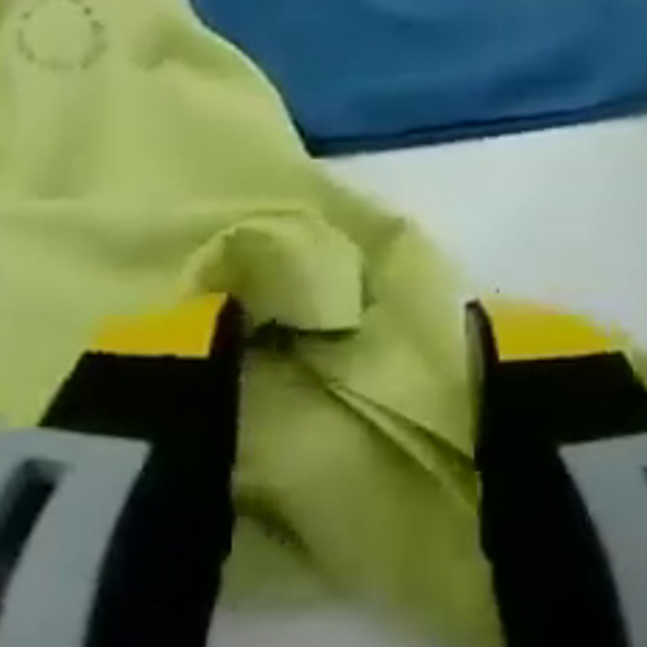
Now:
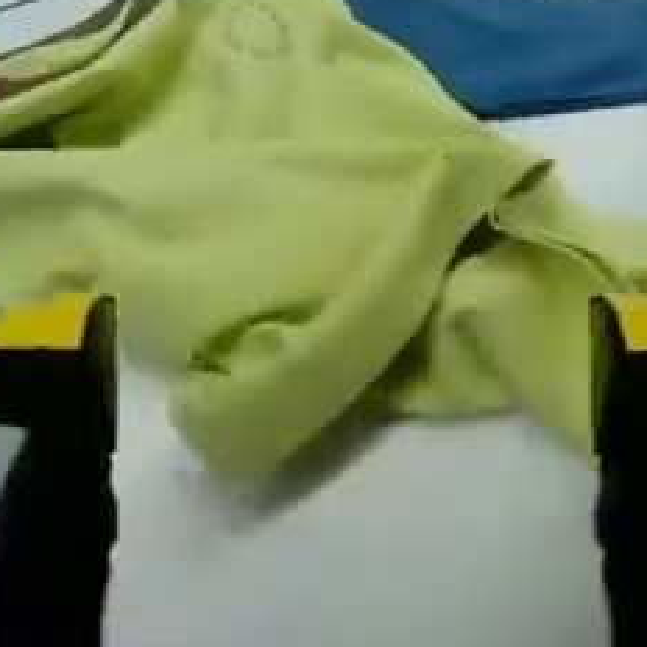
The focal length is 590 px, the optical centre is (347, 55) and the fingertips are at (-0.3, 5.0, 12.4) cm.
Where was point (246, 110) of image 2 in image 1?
[24, 143]
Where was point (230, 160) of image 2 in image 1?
out of view
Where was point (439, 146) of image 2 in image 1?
[240, 212]
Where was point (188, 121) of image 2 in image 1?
out of view
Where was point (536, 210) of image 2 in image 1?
[390, 298]
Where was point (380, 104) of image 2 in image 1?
[198, 135]
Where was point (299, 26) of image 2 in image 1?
[119, 25]
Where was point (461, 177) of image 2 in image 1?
[257, 269]
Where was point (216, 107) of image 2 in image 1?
[0, 135]
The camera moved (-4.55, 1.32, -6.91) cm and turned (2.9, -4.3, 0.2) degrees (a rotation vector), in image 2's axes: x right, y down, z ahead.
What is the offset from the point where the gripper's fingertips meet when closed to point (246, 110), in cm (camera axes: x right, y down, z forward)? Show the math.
Match in image 1: (24, 143)
Lens distortion: too large to triangulate
Depth ≈ 24.5 cm
Right of the camera = (x - centre x) × depth / focal length = (246 - 347) × 24.5 / 590 = -4.2 cm
Down from the camera = (y - centre y) × depth / focal length = (110 - 55) × 24.5 / 590 = 2.3 cm
From the fingertips = (right, down, depth) - fingertips = (-4.2, 2.3, 24.5) - (-0.3, 5.0, 12.4) = (-3.9, -2.7, 12.1) cm
Between the fingers? no
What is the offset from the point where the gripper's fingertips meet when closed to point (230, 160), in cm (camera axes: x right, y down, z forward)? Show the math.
Match in image 1: out of view, so can't triangulate
Depth ≈ 19.5 cm
Right of the camera ≈ -4.0 cm
Down from the camera ≈ 3.6 cm
From the fingertips = (right, down, depth) - fingertips = (-4.0, 3.6, 19.5) - (-0.3, 5.0, 12.4) = (-3.7, -1.4, 7.1) cm
Between the fingers? no
